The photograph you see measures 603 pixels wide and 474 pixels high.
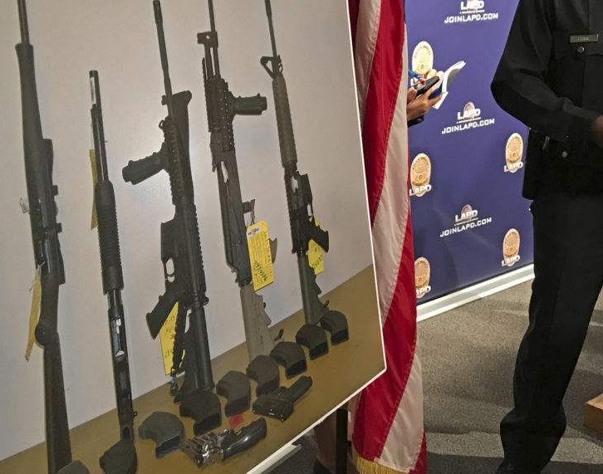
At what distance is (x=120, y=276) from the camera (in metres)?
1.01

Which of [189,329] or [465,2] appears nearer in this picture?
[189,329]

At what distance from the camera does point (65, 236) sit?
947mm

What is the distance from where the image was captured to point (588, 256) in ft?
6.28

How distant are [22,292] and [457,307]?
288 cm

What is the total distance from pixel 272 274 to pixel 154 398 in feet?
0.98

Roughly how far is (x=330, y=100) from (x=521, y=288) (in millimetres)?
2657

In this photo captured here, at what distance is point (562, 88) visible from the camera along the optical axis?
1.91 meters

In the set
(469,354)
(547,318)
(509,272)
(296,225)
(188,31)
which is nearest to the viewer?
(188,31)

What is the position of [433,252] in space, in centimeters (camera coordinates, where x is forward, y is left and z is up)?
(348, -60, -7)

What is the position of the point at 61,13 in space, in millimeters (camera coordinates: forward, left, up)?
(934, 291, 272)

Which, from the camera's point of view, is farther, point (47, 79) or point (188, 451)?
point (188, 451)

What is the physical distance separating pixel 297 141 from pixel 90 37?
449mm

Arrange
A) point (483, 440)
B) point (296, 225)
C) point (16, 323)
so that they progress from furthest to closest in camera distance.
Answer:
1. point (483, 440)
2. point (296, 225)
3. point (16, 323)

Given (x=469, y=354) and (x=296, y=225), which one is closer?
(x=296, y=225)

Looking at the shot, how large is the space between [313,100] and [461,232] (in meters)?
2.33

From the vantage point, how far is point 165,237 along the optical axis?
1.07 m

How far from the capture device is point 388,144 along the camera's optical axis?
1.72 meters

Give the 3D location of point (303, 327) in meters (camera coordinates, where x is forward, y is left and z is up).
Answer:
(1.34, 0.00, -0.16)

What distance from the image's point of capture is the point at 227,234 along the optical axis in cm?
118

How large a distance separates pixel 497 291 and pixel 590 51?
6.68 ft

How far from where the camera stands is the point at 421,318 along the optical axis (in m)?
3.45

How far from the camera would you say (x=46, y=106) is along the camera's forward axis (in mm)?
920
